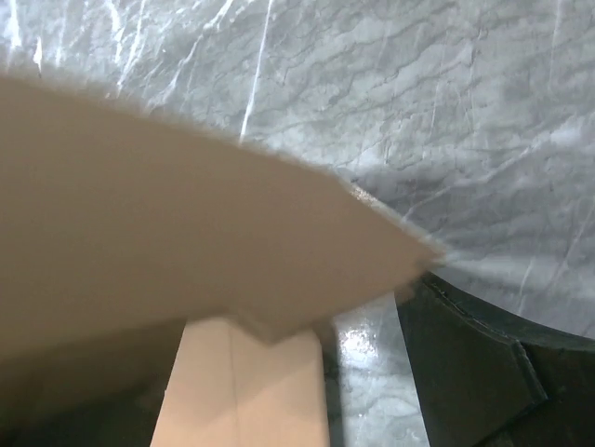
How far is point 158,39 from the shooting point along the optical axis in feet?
0.712

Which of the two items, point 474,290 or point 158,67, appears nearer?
point 474,290

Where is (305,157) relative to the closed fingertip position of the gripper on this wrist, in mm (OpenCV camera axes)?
(6, -48, 23)

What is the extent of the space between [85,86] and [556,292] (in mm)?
295

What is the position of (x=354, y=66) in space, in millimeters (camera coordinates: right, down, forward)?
(22, -68, 160)

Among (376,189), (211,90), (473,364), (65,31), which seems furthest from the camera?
(65,31)

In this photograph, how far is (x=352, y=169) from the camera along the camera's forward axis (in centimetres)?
16.1

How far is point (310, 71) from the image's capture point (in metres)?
0.170

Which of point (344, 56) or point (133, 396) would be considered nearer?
point (133, 396)

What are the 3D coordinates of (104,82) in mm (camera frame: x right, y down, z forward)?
(-133, -93, 242)

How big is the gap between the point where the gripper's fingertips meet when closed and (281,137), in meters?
0.066

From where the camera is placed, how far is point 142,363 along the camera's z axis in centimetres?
10.5

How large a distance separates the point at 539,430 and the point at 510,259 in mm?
83

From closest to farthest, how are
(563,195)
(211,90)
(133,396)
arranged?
(133,396) → (563,195) → (211,90)

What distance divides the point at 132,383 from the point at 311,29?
0.521ft

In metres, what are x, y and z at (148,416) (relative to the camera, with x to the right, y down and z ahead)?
(-0.047, 0.058, 0.108)

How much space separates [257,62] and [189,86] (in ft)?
0.154

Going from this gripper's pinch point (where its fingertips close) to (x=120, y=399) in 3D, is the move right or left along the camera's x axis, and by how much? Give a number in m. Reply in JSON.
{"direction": "left", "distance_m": 0.042}

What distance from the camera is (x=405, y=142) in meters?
0.150

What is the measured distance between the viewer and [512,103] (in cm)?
13.2

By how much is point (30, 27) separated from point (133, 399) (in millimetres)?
321

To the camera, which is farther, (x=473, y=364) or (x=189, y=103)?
(x=189, y=103)

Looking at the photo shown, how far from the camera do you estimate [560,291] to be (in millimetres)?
126

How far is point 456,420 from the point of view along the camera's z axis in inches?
3.46

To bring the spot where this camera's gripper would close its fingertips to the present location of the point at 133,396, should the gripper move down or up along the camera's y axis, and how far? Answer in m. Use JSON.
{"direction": "down", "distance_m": 0.029}

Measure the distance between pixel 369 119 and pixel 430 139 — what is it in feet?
0.090

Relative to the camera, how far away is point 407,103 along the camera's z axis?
14.9 centimetres
